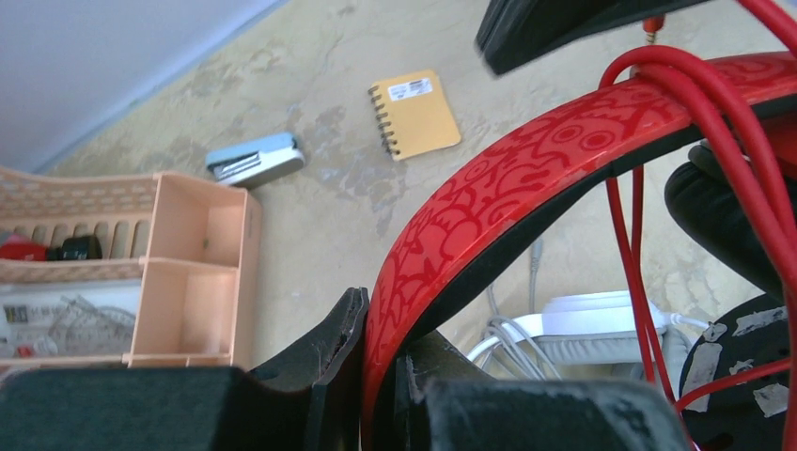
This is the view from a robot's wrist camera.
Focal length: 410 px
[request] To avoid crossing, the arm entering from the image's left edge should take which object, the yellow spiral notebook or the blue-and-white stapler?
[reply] The blue-and-white stapler
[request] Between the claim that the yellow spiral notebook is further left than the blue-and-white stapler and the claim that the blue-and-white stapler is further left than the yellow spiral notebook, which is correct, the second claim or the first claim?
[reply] The second claim
